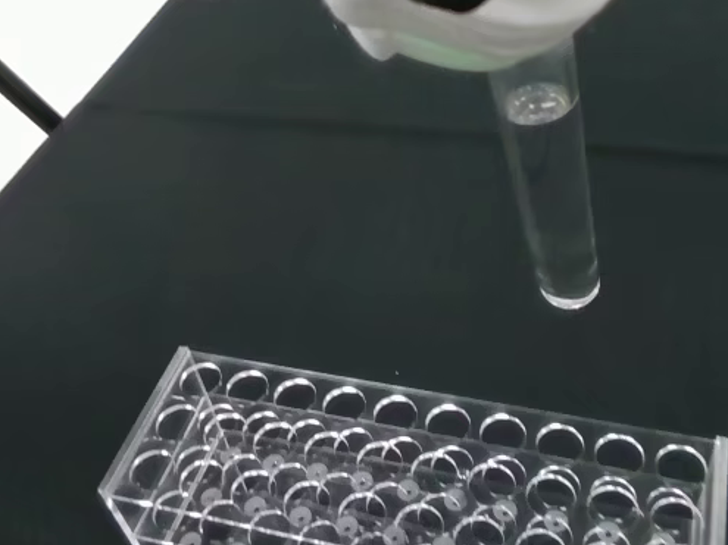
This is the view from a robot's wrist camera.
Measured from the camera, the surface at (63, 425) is 0.504m away.
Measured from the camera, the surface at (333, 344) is 0.522m away.
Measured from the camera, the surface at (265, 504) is 0.451m away.
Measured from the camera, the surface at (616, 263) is 0.541m away.
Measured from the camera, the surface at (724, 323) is 0.500m away.
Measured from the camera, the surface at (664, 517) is 0.421m away.
